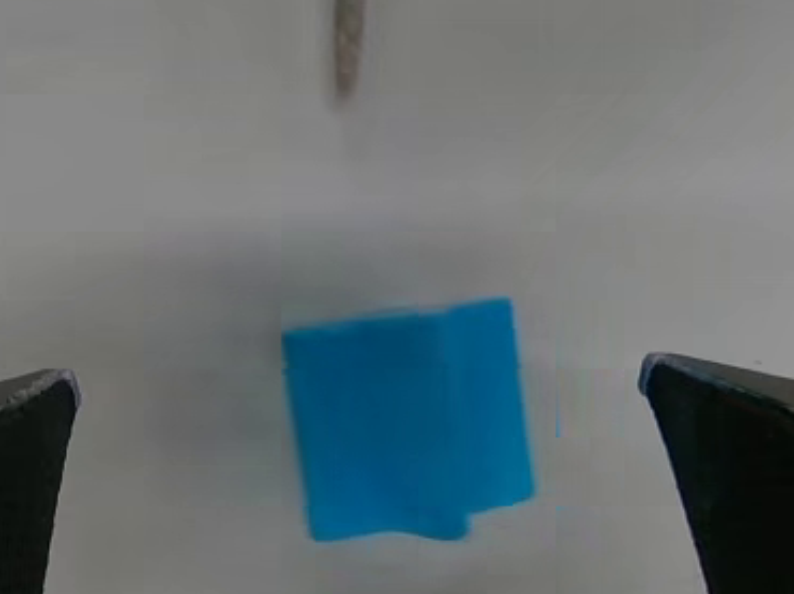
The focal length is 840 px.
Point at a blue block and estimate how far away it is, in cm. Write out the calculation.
Pixel: (406, 399)
Edge pixels: (297, 441), (524, 413)
Size in the image = sqrt((524 - 297)^2 + (441 - 413)^2) = 229 px
Real size ≈ 3.2 cm
Depth = focal length * real size / size in the image = 840 * 3.2 / 229 = 11.7 cm
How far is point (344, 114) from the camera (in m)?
0.131
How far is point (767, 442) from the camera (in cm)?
7.7
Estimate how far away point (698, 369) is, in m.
0.093
